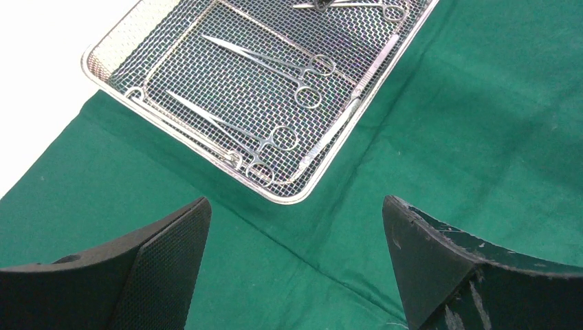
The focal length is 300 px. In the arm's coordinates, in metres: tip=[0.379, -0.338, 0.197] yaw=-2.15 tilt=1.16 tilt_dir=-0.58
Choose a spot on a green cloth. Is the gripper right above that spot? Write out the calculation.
Green cloth: at (464, 144)
Going straight down, the gripper lands at: (292, 229)
Error right in the image ≈ 0.201 m
Error up in the image ≈ 0.100 m
Image right, in the arm's axes = (cos(yaw), sin(yaw)) = (cos(-2.15), sin(-2.15)) = (-0.547, -0.837)
Image up, in the arm's axes = (-sin(yaw), cos(yaw)) = (0.837, -0.547)
Move = error right × image right + error up × image up = 0.201 × (-0.547, -0.837) + 0.100 × (0.837, -0.547) = (-0.026, -0.223) m
Target = tip + move = (0.379, -0.338) + (-0.026, -0.223) = (0.353, -0.561) m
Length of the move = √((-0.026)² + (-0.223)²) = 0.225 m
Lined up (within 0.02 m)? 0.225 ≥ 0.02, so no
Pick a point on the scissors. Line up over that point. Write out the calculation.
Scissors: at (243, 51)
Going straight down, the gripper lands at: (292, 229)
Error right in the image ≈ -0.061 m
Error up in the image ≈ 0.204 m
Image right, in the arm's axes = (cos(yaw), sin(yaw)) = (cos(-2.15), sin(-2.15)) = (-0.547, -0.837)
Image up, in the arm's axes = (-sin(yaw), cos(yaw)) = (0.837, -0.547)
Move = error right × image right + error up × image up = -0.061 × (-0.547, -0.837) + 0.204 × (0.837, -0.547) = (0.204, -0.061) m
Target = tip + move = (0.379, -0.338) + (0.204, -0.061) = (0.583, -0.399) m
Length of the move = √(0.204² + (-0.061)²) = 0.213 m
Lined up before the move (within 0.02 m)? 0.213 ≥ 0.02, so no
